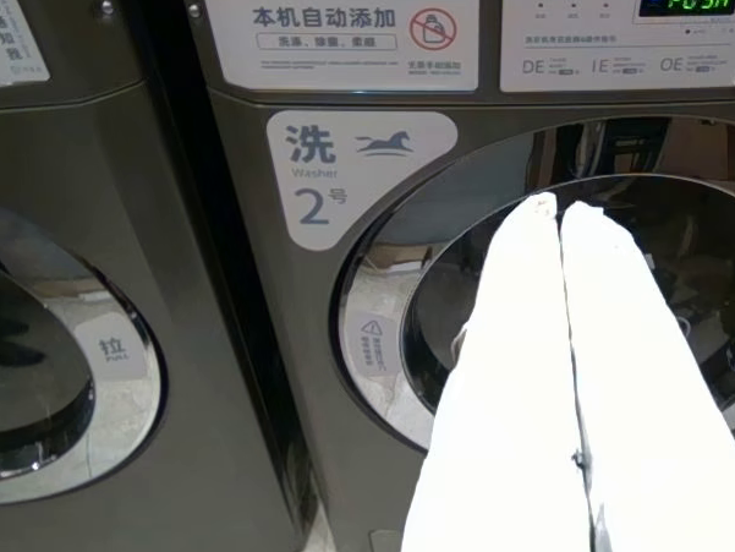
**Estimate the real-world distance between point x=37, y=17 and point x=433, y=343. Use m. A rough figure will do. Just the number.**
0.46

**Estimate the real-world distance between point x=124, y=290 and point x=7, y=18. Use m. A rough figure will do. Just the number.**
0.28

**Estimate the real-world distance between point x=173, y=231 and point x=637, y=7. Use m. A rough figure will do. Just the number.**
0.45

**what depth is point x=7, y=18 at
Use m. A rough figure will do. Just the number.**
0.59

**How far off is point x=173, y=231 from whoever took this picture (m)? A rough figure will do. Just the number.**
0.77

